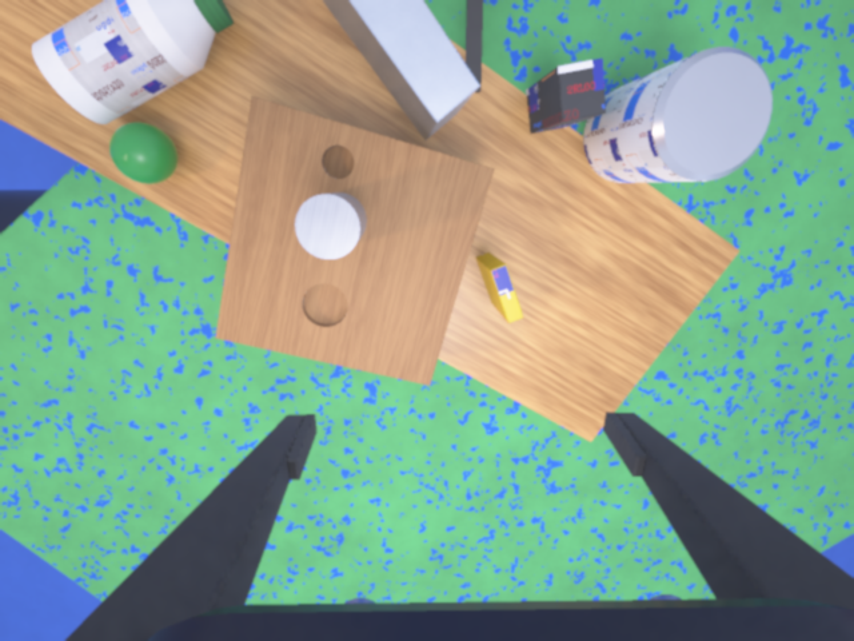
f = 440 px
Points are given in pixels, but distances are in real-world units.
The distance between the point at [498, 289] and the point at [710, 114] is 16.6 centimetres.
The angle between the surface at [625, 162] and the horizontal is 90 degrees.
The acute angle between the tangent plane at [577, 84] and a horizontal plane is 0 degrees.
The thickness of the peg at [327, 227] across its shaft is 3.7 centimetres.
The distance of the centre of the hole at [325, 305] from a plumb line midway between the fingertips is 7.4 centimetres.
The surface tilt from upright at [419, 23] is 90 degrees.
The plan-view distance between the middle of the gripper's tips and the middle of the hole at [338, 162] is 9.3 centimetres.
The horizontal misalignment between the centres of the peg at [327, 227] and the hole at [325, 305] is 6.4 centimetres.
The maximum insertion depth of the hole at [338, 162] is 1.0 centimetres.
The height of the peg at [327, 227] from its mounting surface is 6.2 centimetres.
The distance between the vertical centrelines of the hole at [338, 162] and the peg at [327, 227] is 3.8 centimetres.
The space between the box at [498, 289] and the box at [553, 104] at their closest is 10.0 centimetres.
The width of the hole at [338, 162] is 2.2 centimetres.
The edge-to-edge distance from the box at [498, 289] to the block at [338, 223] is 1.8 centimetres.
